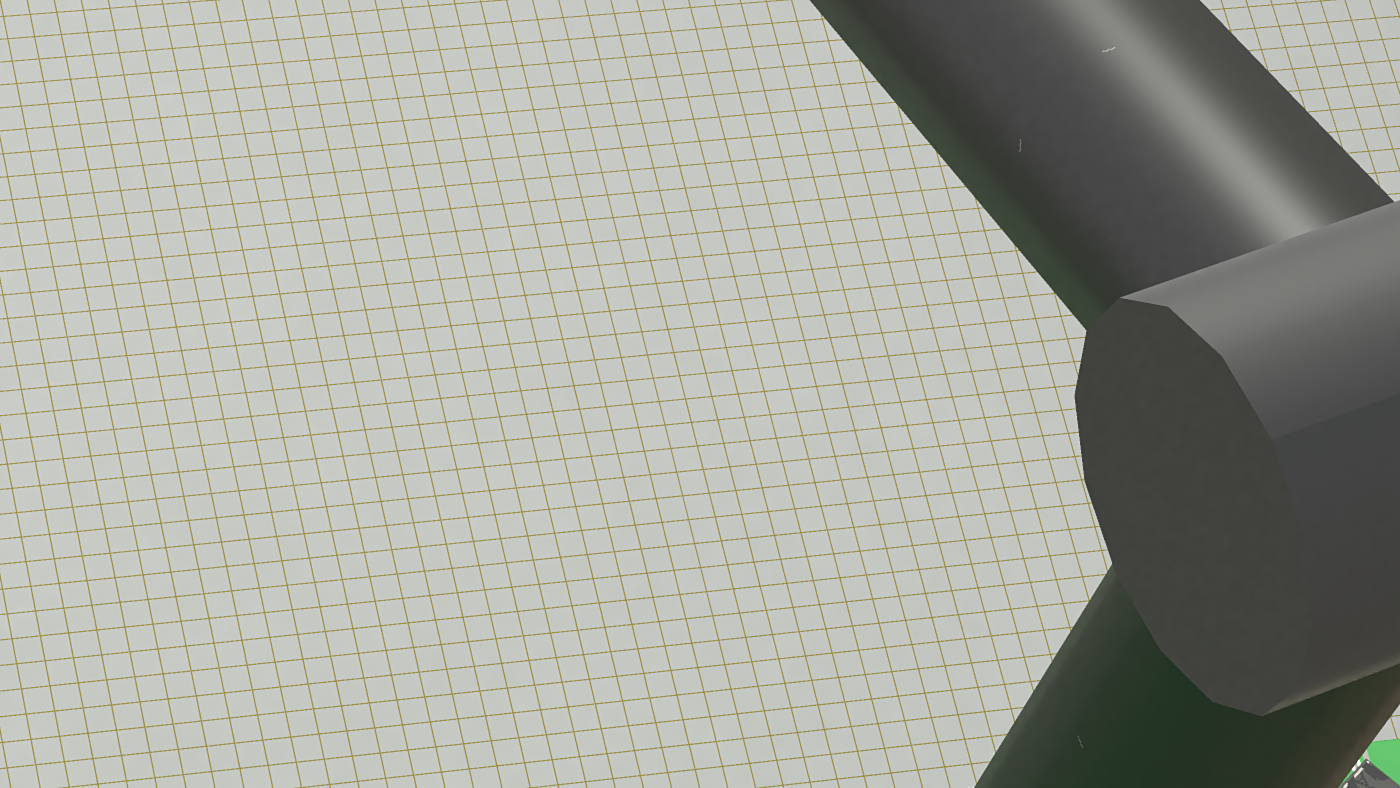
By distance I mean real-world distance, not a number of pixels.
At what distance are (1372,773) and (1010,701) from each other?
3.573 ft

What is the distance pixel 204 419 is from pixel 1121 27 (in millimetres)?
1744

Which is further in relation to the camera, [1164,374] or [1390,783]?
[1390,783]

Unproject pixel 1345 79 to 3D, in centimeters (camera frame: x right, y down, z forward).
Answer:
(28.9, -14.1, 287.6)

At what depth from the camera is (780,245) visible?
9.095 feet

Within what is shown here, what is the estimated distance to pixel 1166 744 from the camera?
0.934m

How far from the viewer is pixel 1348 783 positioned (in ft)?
5.193

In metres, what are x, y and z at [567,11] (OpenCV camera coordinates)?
(-0.058, -0.168, 2.816)

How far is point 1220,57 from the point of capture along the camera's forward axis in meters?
0.943

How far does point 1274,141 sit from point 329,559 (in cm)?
175.0

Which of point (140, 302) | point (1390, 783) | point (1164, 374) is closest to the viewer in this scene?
point (1164, 374)

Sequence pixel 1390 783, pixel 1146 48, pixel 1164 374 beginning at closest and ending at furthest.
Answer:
pixel 1164 374 < pixel 1146 48 < pixel 1390 783

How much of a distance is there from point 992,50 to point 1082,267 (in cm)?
5.1

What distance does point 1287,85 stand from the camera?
112.91 inches

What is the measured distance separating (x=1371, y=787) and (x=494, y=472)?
1.132 metres

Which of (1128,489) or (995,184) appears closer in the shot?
(1128,489)

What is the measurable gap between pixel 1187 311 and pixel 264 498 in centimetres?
181.4

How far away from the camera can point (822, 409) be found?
2.732 m

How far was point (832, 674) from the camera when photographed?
8.742ft

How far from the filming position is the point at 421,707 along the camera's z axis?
8.597ft

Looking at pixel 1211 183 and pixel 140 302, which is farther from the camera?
pixel 140 302

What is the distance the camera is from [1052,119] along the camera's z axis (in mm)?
945

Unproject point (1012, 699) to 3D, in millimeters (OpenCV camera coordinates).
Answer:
(130, 127, 2674)
